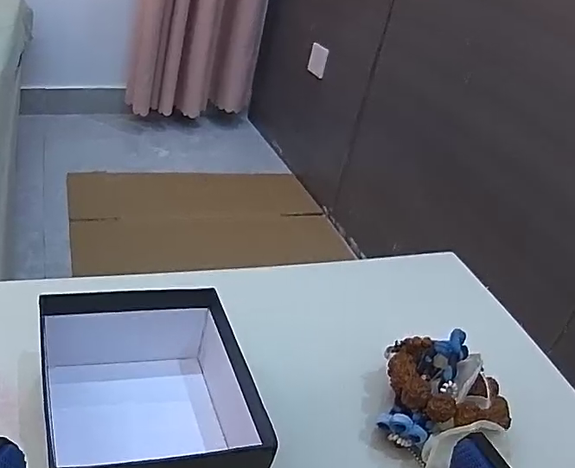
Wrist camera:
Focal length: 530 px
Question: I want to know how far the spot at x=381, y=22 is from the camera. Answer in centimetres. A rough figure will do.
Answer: Estimated at 122 cm.

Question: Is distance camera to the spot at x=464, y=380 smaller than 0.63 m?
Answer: yes

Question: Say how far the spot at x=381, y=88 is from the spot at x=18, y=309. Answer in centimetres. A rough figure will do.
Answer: I'd say 108 cm.

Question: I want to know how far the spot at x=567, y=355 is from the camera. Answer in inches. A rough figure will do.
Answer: About 30 in.

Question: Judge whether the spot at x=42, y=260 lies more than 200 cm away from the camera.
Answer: no

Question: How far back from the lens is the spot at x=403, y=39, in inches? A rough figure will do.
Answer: About 46 in.

